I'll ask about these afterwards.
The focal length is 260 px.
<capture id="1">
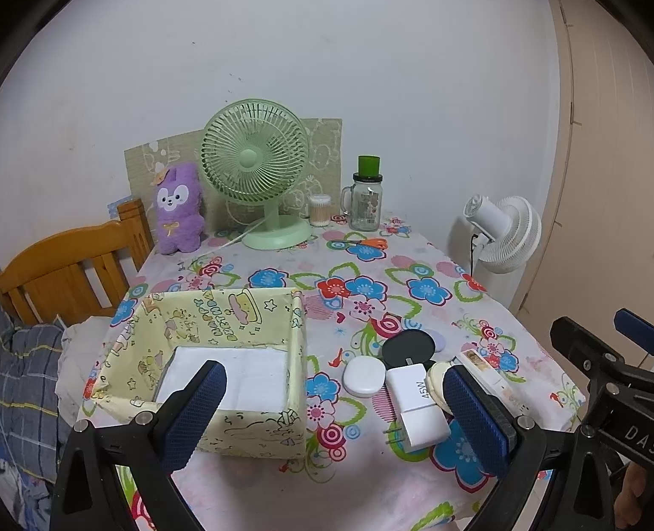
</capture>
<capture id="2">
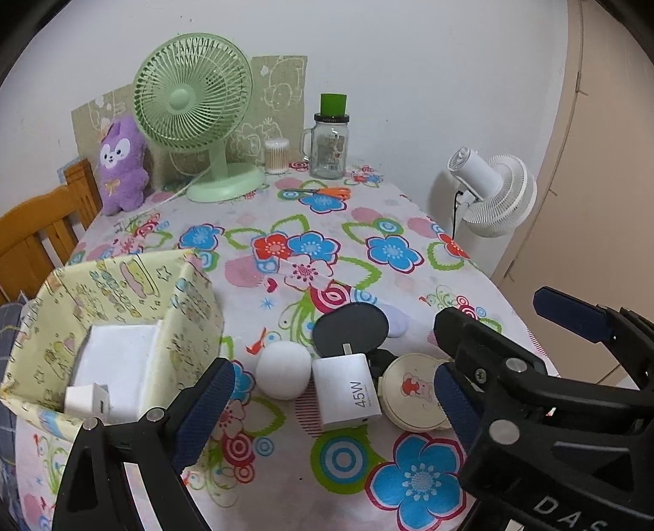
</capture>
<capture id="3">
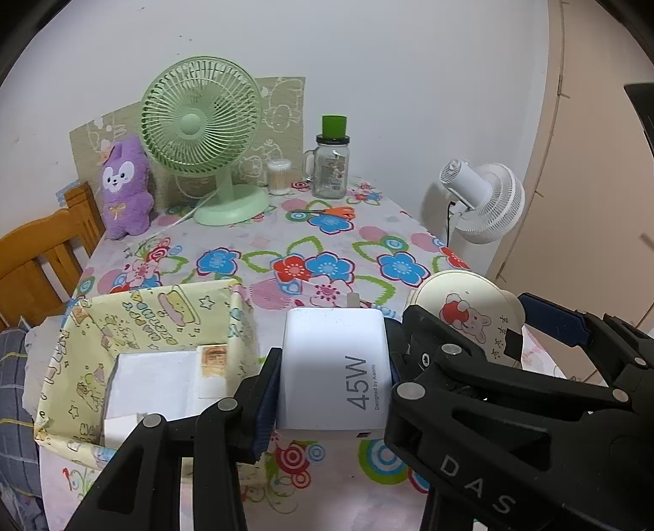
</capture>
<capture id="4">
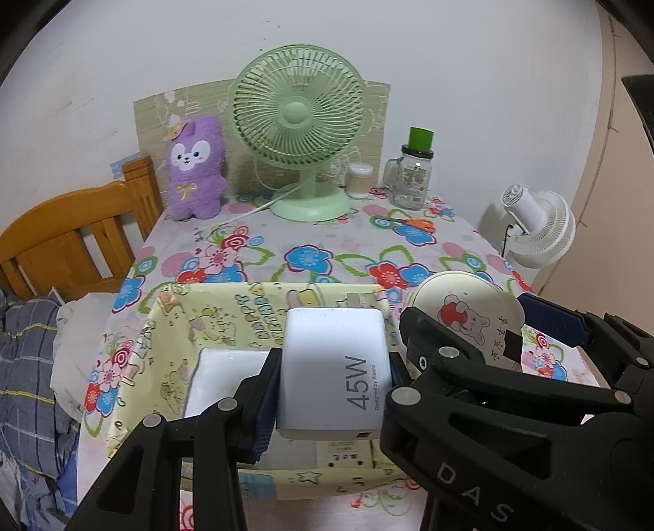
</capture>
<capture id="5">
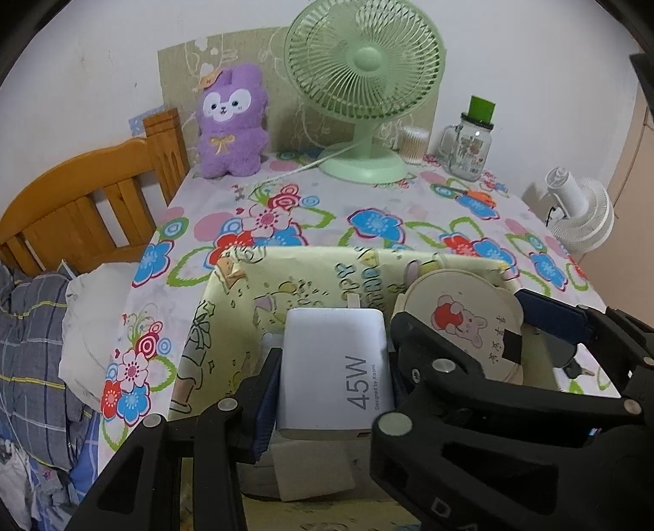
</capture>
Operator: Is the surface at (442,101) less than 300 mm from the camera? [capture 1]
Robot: No
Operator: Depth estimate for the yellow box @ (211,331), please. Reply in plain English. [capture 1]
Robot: The distance between the lens and the yellow box @ (211,331) is 293 mm.
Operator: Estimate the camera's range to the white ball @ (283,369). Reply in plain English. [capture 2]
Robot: The picture puts the white ball @ (283,369) at a depth of 201 mm.
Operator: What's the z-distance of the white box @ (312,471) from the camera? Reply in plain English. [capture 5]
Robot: The white box @ (312,471) lies at roughly 116 mm from the camera.
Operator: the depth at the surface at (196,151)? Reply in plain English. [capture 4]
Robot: The camera's distance to the surface at (196,151) comes out to 444 mm.
